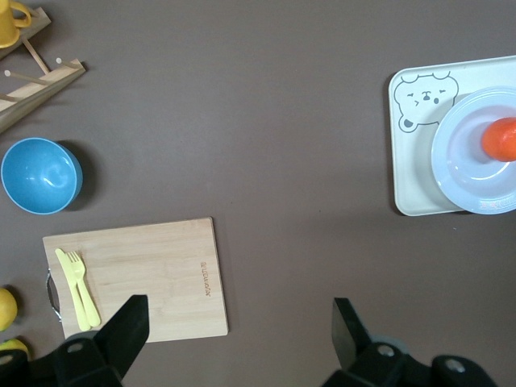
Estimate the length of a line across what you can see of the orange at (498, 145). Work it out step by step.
Real span ≈ 6.8 cm
Opposite edges: (498, 119), (498, 160)
Apparent span = 160 − 119 = 41 px
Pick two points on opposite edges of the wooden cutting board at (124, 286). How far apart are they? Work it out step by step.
Real span ≈ 32.5 cm
Opposite edges: (58, 294), (219, 276)
Apparent span = √((219 − 58)² + (294 − 276)²) = 162 px
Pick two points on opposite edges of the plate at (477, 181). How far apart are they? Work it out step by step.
Real span ≈ 21.6 cm
Opposite edges: (473, 93), (473, 212)
Apparent span = 212 − 93 = 119 px
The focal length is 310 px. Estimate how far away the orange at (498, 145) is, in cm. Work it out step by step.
Distance from the camera = focal length × real span ÷ apparent span = 310 × 6.8 ÷ 41 = 51.4 cm
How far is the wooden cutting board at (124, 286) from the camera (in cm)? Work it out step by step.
Distance from the camera = focal length × real span ÷ apparent span = 310 × 32.5 ÷ 162 = 62.2 cm
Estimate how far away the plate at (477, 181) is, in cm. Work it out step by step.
Distance from the camera = focal length × real span ÷ apparent span = 310 × 21.6 ÷ 119 = 56.3 cm
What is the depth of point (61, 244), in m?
0.60
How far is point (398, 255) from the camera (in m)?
0.60
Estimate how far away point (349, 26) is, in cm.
54.8
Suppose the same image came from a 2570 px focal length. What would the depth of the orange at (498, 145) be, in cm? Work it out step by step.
Distance from the camera = focal length × real span ÷ apparent span = 2570 × 6.8 ÷ 41 = 426.2 cm
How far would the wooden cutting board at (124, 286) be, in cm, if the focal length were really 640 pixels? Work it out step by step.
Distance from the camera = focal length × real span ÷ apparent span = 640 × 32.5 ÷ 162 = 128.4 cm
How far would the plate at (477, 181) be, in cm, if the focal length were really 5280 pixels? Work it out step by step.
Distance from the camera = focal length × real span ÷ apparent span = 5280 × 21.6 ÷ 119 = 958.4 cm
